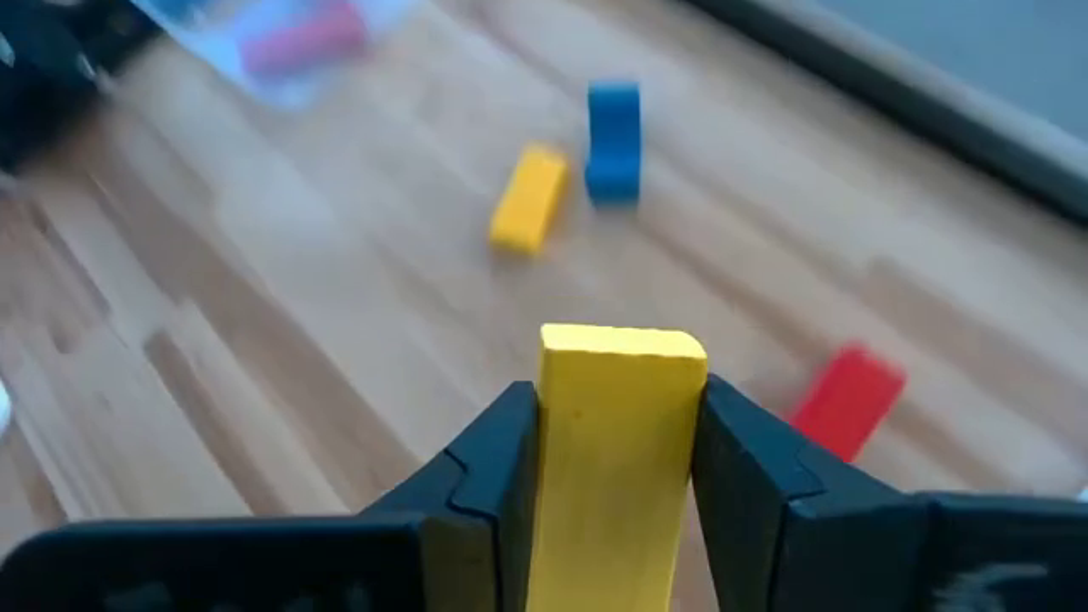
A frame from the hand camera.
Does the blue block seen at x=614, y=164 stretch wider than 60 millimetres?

no

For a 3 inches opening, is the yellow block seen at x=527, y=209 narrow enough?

yes

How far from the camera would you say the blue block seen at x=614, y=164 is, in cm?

31.7 centimetres

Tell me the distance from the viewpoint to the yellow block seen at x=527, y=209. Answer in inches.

12.7 inches

